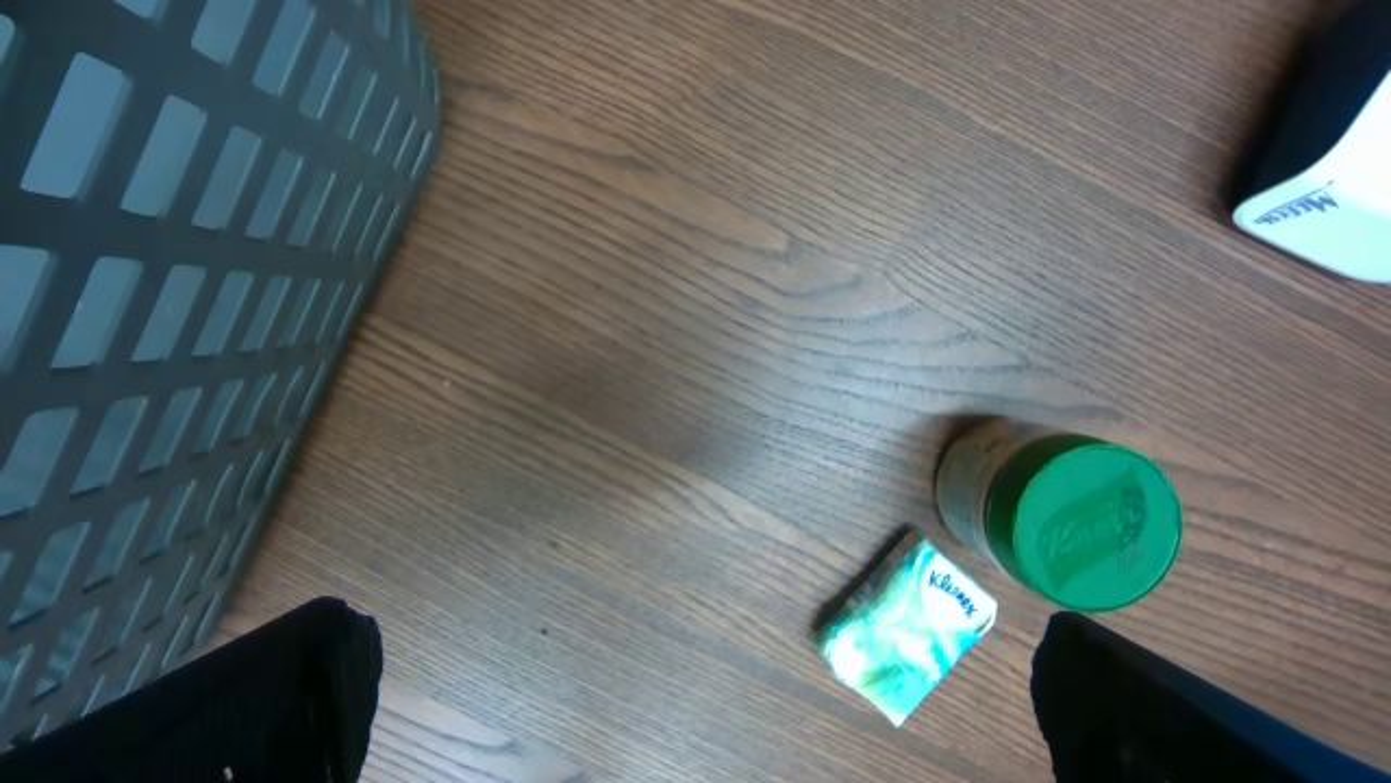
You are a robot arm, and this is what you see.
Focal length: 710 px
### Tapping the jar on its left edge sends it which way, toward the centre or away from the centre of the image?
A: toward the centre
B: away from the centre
B: away from the centre

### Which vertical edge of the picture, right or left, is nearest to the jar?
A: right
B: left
A: right

